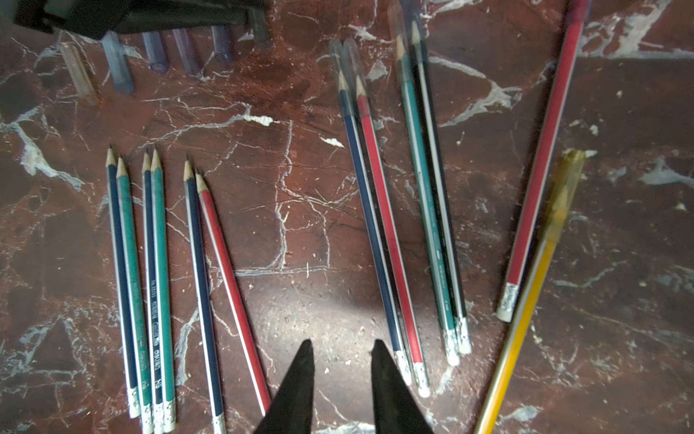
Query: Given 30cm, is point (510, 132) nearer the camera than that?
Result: yes
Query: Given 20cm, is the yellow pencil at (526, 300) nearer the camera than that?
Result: yes
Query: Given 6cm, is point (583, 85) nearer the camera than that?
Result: no
